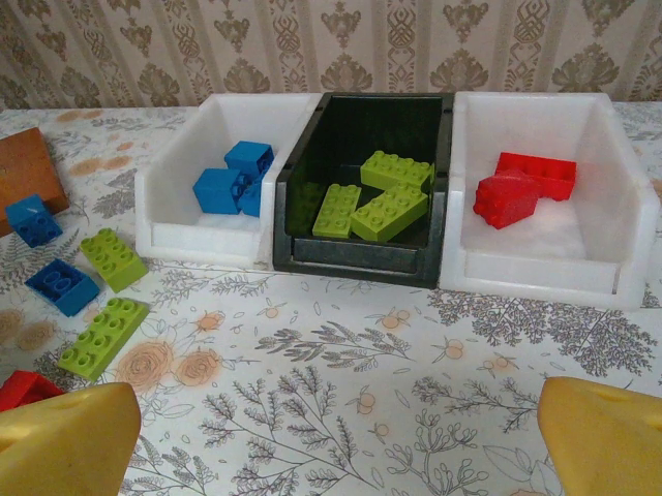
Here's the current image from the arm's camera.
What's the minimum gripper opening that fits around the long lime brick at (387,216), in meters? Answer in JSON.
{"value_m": 0.037}
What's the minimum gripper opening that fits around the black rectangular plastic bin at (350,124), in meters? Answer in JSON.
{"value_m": 0.119}
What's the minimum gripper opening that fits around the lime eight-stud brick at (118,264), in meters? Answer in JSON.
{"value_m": 0.031}
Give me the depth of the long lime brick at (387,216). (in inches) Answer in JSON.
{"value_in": 13.3}
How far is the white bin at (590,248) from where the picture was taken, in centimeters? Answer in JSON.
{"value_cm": 30.2}
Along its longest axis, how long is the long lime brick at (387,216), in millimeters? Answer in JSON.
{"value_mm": 67}
